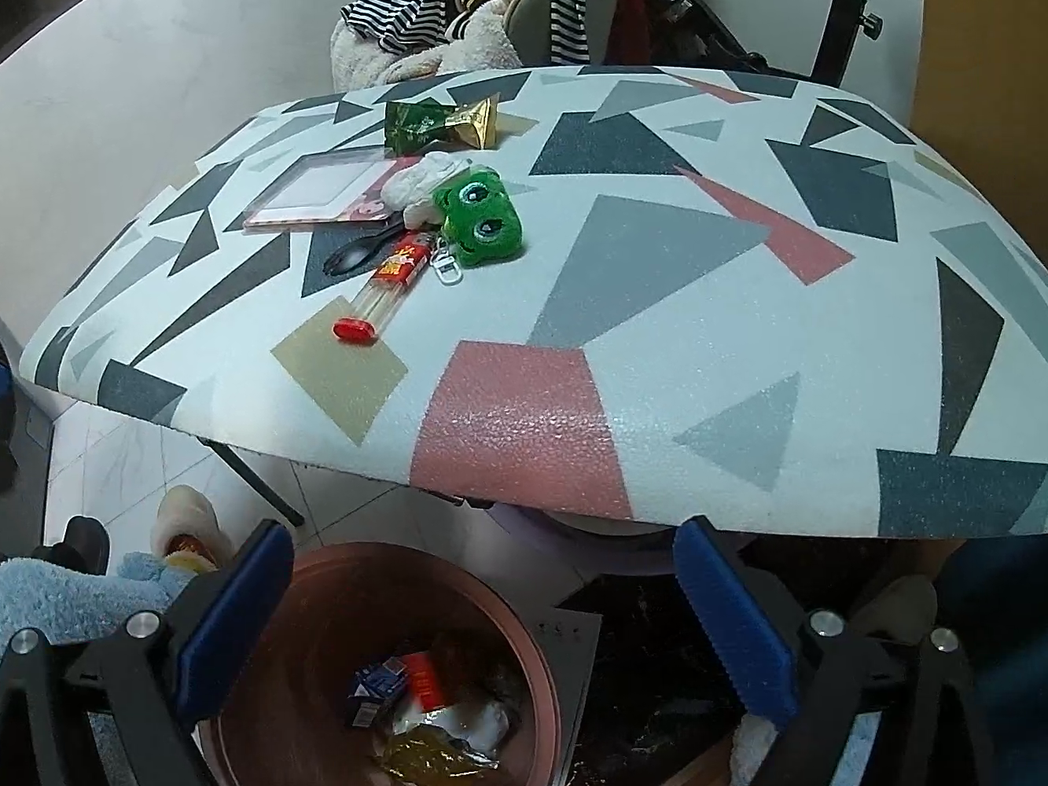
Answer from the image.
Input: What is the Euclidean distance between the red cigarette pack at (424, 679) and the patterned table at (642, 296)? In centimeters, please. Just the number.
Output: 37.8
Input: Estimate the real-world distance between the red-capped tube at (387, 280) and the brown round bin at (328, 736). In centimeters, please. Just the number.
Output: 44.4
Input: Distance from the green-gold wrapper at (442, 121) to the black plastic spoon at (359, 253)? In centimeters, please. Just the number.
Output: 17.4
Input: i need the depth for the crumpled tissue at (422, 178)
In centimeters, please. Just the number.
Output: 25.9
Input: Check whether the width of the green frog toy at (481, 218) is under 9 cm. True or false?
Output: true
